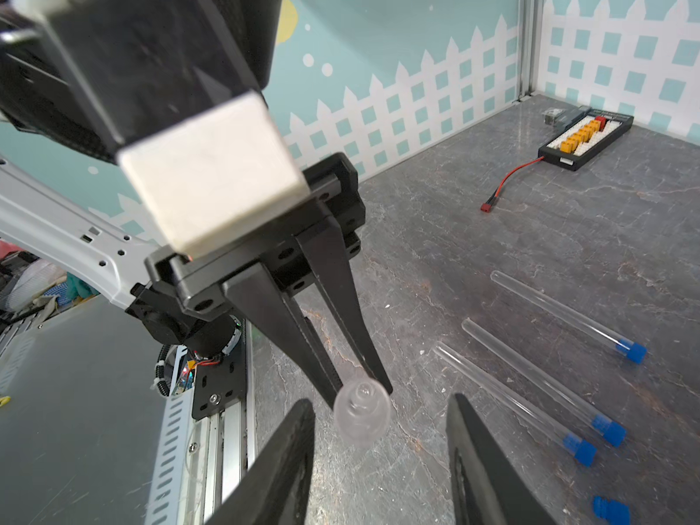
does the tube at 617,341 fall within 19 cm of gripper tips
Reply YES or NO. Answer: NO.
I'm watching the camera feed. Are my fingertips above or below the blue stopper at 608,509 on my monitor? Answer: Above.
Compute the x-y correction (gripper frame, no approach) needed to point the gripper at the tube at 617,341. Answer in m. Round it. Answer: 0.23 m to the right; 0.11 m down.
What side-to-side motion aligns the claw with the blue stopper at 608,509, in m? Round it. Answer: 0.17 m to the right.
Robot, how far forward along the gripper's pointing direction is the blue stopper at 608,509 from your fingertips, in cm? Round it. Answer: Approximately 5 cm.
